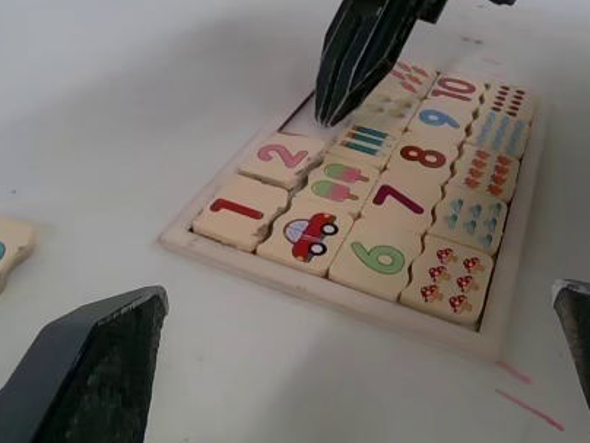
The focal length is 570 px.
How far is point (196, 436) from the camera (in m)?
0.164
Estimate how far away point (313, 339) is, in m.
0.192
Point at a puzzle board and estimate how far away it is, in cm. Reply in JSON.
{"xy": [323, 214], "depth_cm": 23.3}
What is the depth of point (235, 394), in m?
0.175
